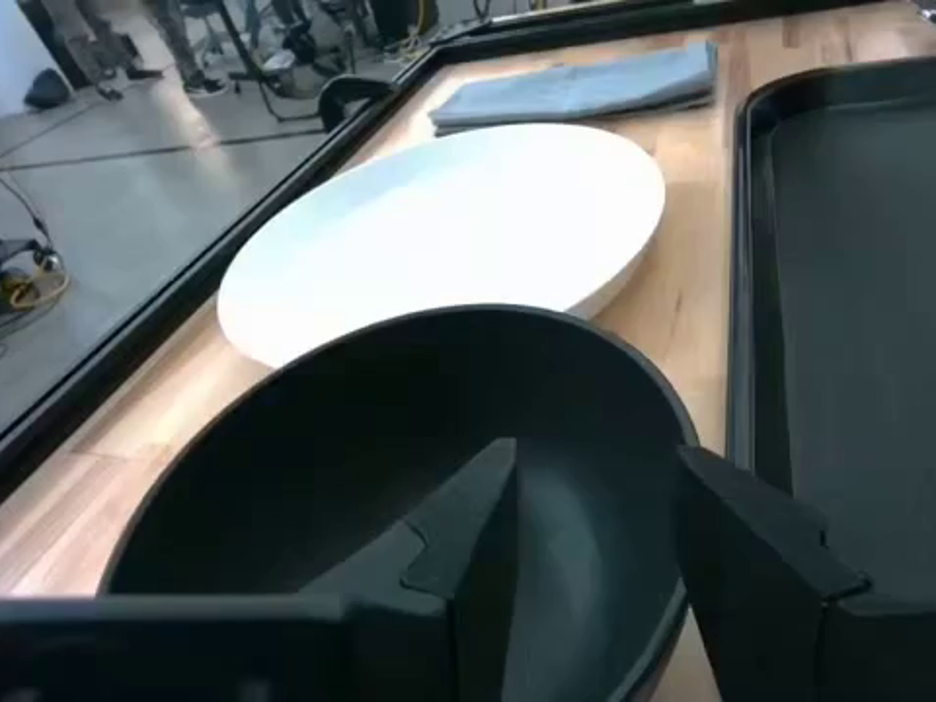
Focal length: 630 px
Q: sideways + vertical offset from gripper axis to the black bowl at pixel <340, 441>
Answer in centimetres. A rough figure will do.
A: 8 centimetres left, 5 centimetres down
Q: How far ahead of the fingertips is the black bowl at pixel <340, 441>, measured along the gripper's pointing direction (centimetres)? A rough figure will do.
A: approx. 11 centimetres
